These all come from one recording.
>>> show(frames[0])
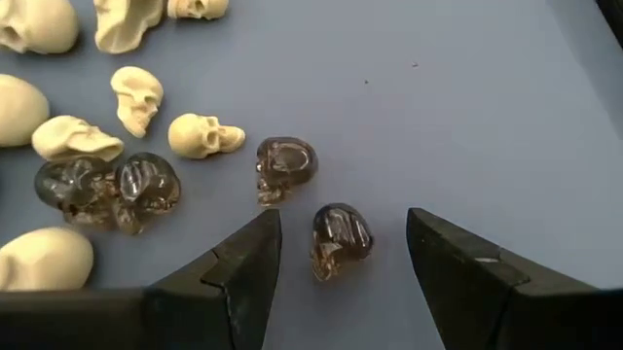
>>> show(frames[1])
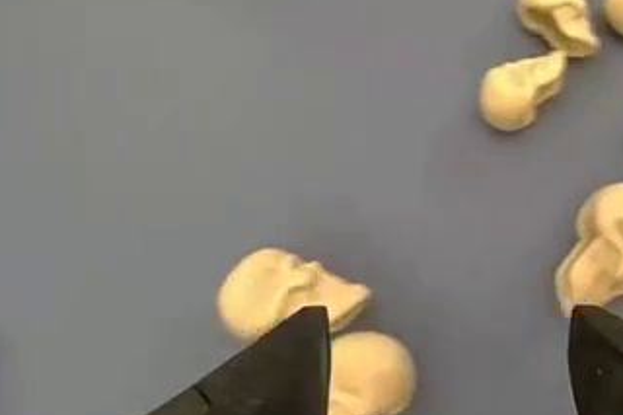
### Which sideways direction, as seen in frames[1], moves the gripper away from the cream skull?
Left

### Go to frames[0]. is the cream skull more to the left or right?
Left

